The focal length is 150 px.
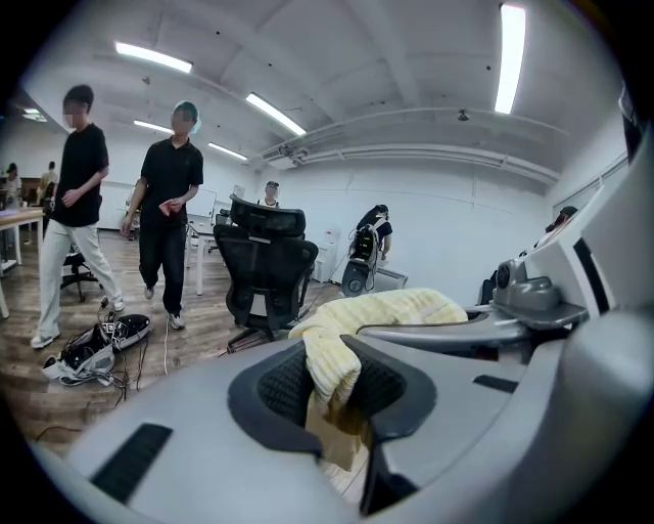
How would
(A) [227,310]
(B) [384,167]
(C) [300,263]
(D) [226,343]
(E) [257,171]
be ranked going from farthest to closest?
(E) [257,171], (B) [384,167], (A) [227,310], (D) [226,343], (C) [300,263]

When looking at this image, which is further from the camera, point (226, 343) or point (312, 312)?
point (312, 312)

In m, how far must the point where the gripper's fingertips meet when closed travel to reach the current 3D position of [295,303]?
0.907

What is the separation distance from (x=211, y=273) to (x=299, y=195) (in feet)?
9.877

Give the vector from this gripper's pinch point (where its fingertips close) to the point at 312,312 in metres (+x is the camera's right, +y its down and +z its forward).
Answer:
(-0.183, 0.597, 1.786)

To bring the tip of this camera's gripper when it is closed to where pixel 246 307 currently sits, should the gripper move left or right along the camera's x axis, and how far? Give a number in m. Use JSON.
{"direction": "left", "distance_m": 0.481}

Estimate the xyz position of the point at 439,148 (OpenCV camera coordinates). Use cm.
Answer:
(168.8, -166.9, 167.4)

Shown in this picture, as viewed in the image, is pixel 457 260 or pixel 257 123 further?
pixel 257 123

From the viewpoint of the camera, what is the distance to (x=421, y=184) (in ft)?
7.724

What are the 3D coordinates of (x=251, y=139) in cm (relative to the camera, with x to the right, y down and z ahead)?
(-218.3, -359.3, 360.0)

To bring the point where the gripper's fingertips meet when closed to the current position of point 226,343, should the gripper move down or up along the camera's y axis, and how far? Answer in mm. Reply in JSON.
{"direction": "down", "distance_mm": 596}

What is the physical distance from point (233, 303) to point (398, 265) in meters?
2.529

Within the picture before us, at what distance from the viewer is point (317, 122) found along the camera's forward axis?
9.357 feet

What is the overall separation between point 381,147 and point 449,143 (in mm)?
1212

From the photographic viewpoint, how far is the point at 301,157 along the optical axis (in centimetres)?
340.8

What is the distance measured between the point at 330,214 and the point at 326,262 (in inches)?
44.57

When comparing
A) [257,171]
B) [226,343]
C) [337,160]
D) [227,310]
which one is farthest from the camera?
[257,171]

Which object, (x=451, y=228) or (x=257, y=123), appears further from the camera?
(x=257, y=123)

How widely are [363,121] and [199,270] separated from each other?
374.3 centimetres

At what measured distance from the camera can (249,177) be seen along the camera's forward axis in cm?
497.1

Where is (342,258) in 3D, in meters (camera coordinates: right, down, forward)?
(0.358, -0.063, 3.256)

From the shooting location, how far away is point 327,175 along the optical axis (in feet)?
11.748

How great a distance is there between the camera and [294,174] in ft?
14.017

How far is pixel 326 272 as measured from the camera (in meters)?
3.336

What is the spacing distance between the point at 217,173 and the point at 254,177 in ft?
4.703

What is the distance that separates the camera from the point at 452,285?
2042mm

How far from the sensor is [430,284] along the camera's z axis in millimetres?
2241
